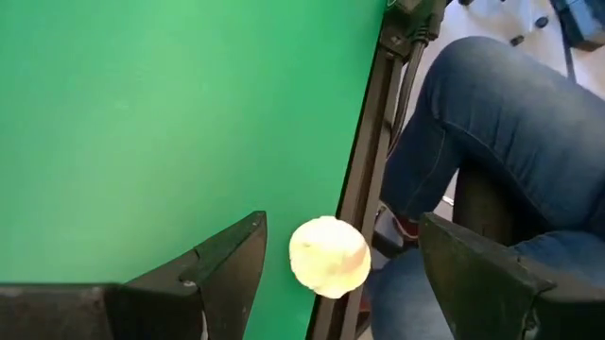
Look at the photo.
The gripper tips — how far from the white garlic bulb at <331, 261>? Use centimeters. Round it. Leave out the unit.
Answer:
2
